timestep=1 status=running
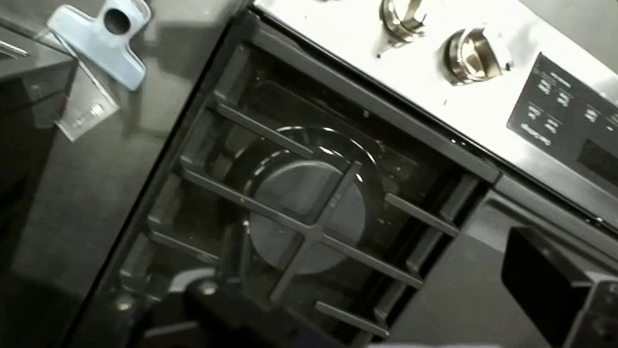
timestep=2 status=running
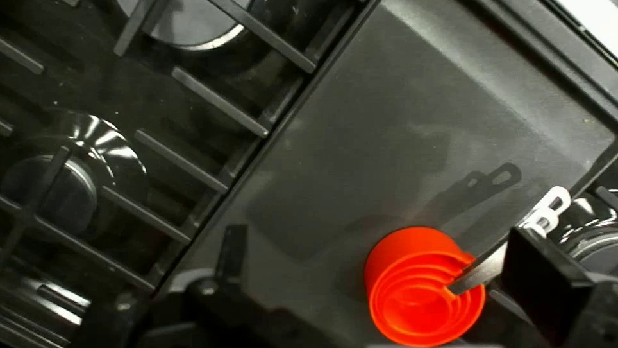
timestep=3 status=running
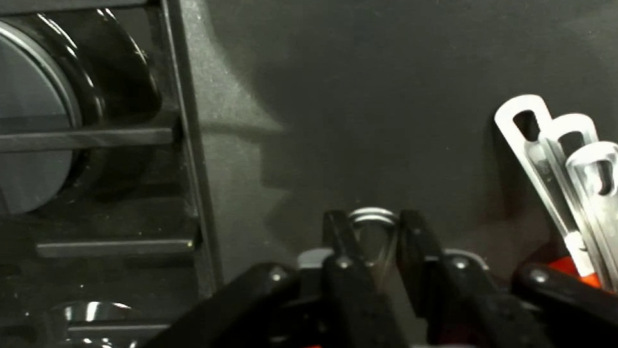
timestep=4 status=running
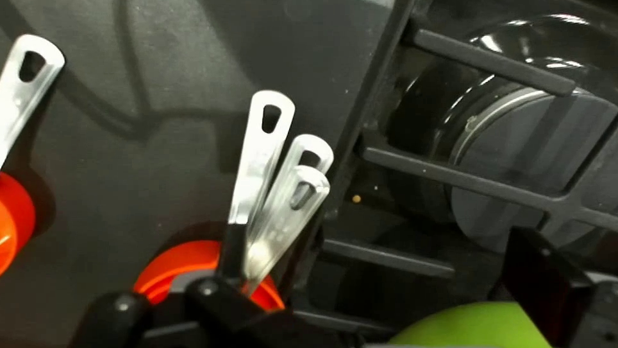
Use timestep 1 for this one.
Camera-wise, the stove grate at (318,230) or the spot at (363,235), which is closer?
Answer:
stove grate at (318,230)
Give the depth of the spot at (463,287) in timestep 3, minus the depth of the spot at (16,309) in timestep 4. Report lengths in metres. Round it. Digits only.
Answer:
-0.16
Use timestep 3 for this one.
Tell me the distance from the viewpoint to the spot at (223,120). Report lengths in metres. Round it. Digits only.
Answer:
0.22
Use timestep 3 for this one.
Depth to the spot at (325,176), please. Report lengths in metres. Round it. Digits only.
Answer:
0.23
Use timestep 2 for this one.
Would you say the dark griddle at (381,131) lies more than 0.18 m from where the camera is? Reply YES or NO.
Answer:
YES
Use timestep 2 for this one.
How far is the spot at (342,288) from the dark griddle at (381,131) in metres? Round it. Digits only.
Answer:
0.14
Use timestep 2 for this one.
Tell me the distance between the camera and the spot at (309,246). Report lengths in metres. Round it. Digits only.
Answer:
0.40
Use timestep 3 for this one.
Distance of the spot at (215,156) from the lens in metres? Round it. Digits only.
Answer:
0.22
